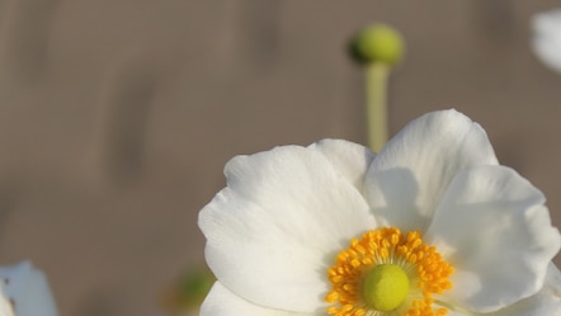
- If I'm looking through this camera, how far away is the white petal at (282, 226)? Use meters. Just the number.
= 0.296
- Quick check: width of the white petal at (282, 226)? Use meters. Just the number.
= 0.030
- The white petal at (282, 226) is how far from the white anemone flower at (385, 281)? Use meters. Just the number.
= 0.022
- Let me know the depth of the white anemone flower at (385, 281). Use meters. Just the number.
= 0.301
